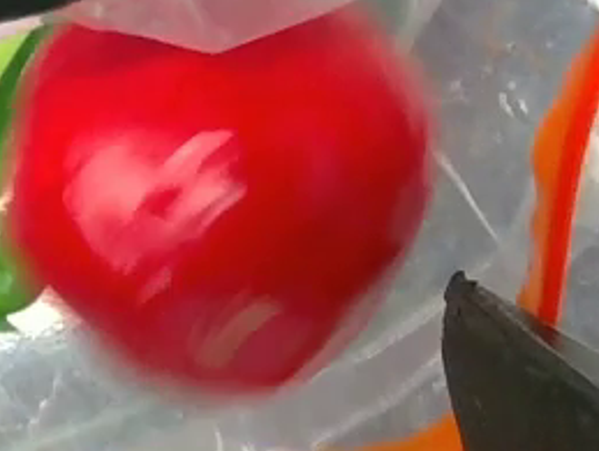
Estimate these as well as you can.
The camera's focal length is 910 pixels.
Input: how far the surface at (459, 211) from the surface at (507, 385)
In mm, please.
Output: 222mm.
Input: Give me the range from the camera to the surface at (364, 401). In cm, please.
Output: 34.8cm.
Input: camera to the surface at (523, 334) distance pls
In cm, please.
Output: 12.1cm.
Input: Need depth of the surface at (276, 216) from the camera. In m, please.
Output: 0.128m.
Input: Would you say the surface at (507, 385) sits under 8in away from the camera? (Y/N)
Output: Y.
